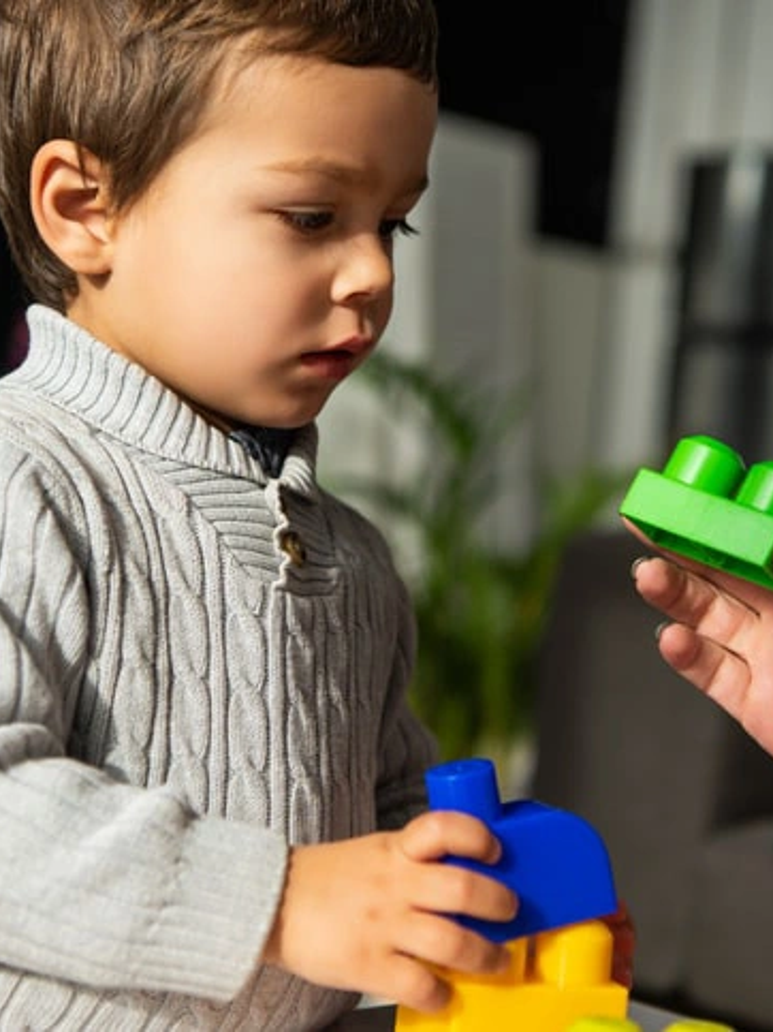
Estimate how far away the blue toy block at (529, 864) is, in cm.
71.0
